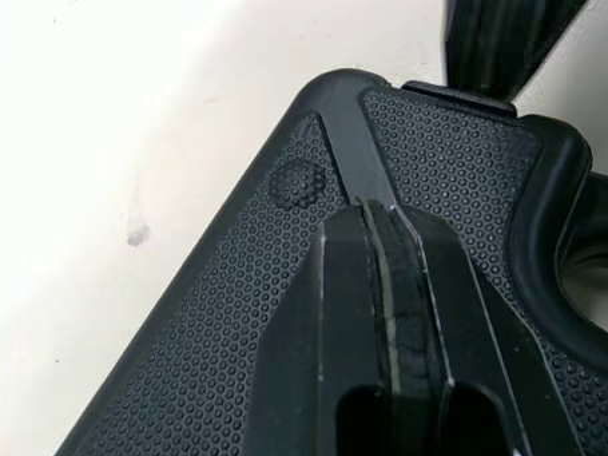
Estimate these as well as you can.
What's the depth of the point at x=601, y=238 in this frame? Approx. 103 mm.
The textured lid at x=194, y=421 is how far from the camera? Approx. 95 mm.
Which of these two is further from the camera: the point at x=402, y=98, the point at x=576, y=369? The point at x=402, y=98.
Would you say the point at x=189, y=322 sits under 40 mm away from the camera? No.
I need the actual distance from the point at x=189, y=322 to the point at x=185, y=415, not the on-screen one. Approx. 18 mm.
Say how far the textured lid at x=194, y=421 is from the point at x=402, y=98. Approx. 77 mm.
